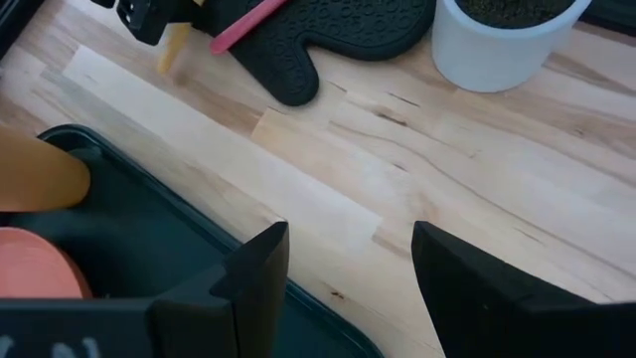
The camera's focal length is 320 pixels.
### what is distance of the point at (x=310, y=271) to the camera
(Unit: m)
The depth of the point at (x=310, y=271) is 0.273 metres.

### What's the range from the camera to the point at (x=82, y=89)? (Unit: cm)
Relative to the camera, the point at (x=82, y=89) sits at a depth of 37.8 centimetres.

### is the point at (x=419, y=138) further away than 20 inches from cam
no

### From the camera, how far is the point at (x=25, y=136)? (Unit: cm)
The camera sees the point at (x=25, y=136) at a depth of 28.3 centimetres.

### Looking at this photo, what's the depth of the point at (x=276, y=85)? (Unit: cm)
In this image, the depth of the point at (x=276, y=85) is roughly 30.8 centimetres.

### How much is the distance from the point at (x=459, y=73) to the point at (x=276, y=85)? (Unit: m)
From the point at (x=459, y=73) to the point at (x=276, y=85) it is 0.162 metres.

